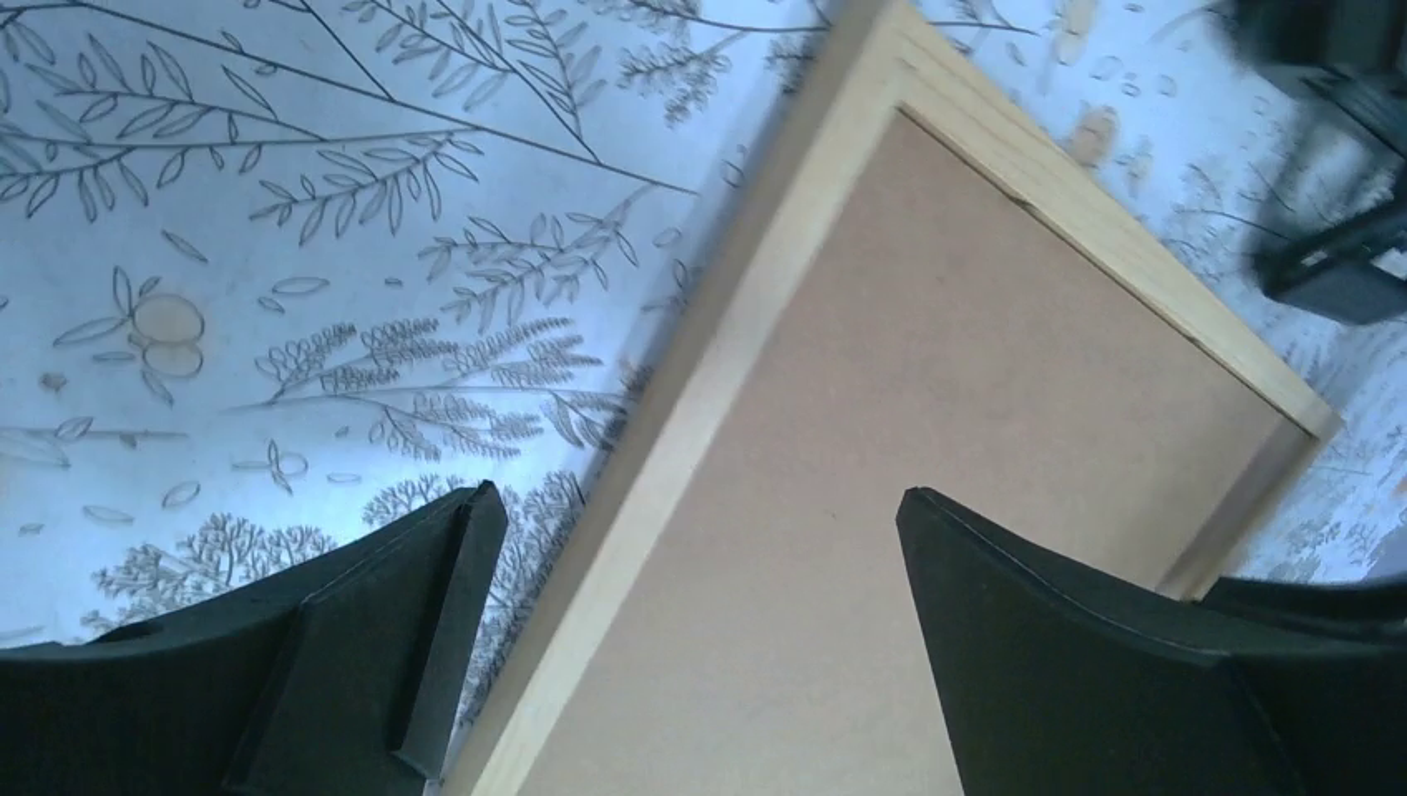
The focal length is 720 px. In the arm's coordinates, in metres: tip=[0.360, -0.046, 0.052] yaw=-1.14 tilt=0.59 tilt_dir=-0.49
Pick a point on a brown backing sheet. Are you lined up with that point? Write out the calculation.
Brown backing sheet: pixel (969, 372)
Spot straight below the gripper: (629, 415)
Gap right in the image: about 0.115 m
Gap up in the image: about -0.013 m (measured in the arm's xy plane; from this camera angle, the point appears above the landing spot)
Image right, in the arm's axes = (cos(yaw), sin(yaw)) = (cos(-1.14), sin(-1.14)) = (0.418, -0.909)
Image up, in the arm's axes = (-sin(yaw), cos(yaw)) = (0.909, 0.418)
Move = gap right * image right + gap up * image up = 0.115 * (0.418, -0.909) + (-0.013) * (0.909, 0.418) = (0.036, -0.110) m
New position = tip + move = (0.360, -0.046) + (0.036, -0.110) = (0.396, -0.156) m
Length of the move = sqrt(0.036^2 + (-0.110)^2) = 0.116 m
Lined up (within 0.02 m)? 0.116 >= 0.02, so no
